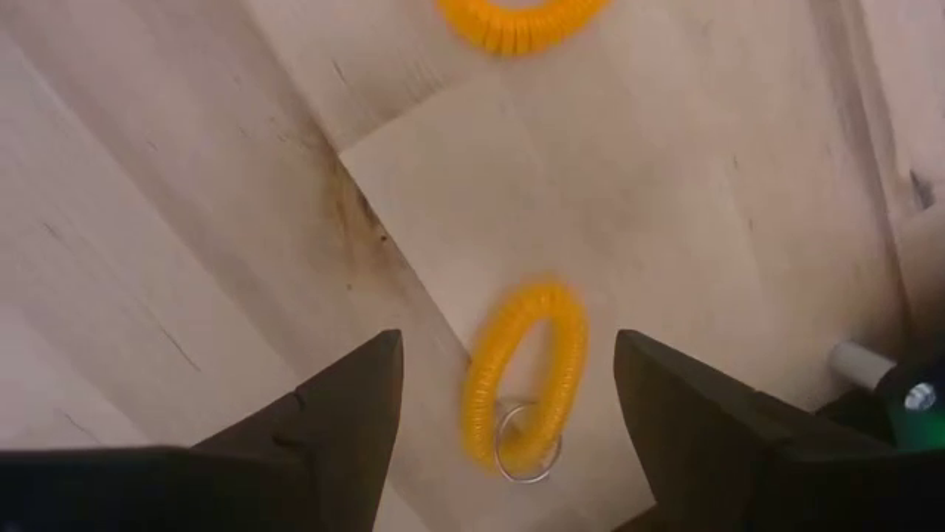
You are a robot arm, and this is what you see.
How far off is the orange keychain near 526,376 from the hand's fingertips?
1.8 inches

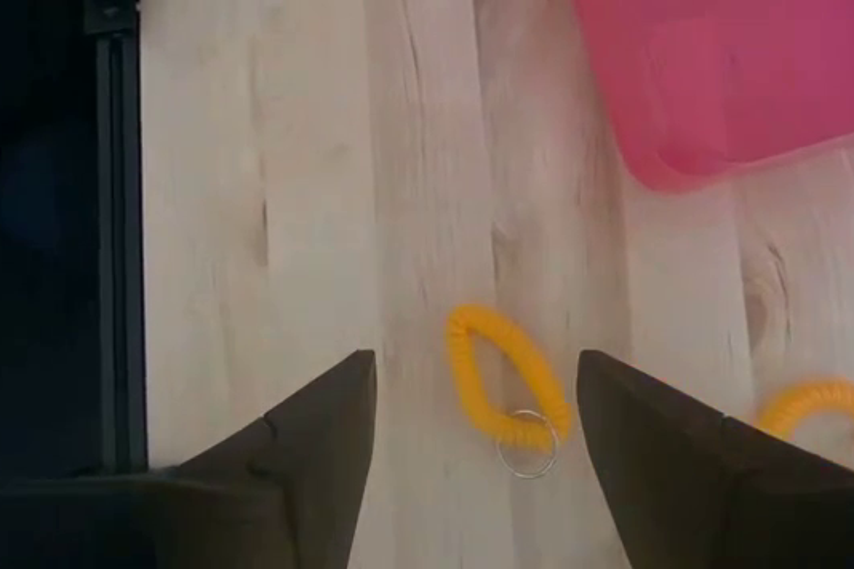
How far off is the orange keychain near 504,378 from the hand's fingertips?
3.8 inches

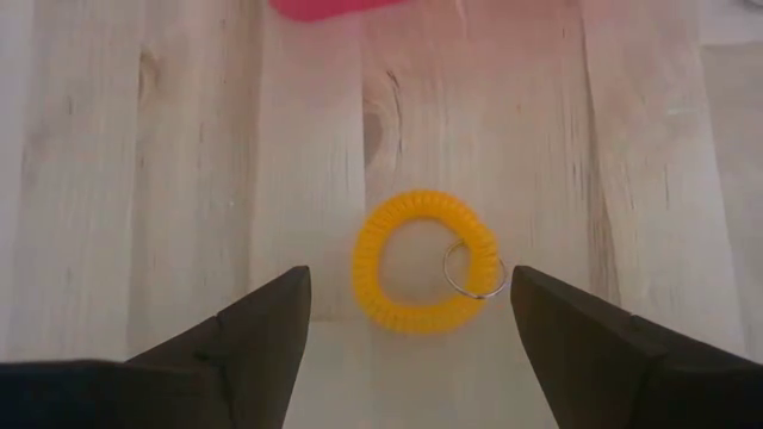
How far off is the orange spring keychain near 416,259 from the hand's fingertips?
1.5 inches

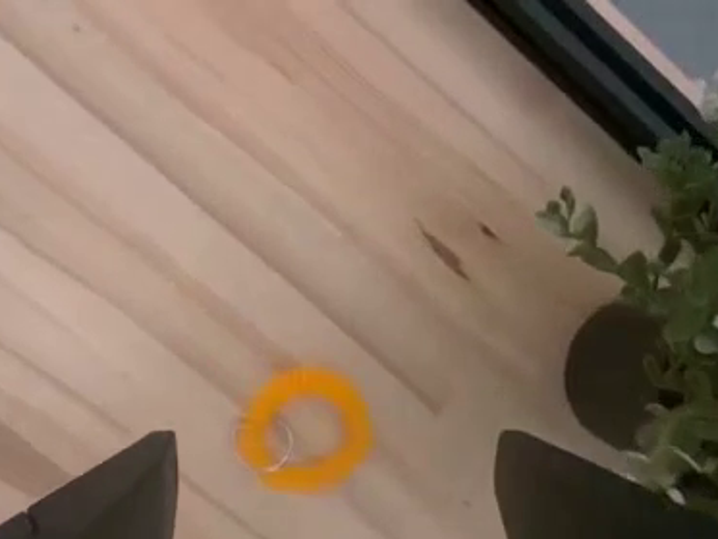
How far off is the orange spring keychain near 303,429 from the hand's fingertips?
5.9 inches

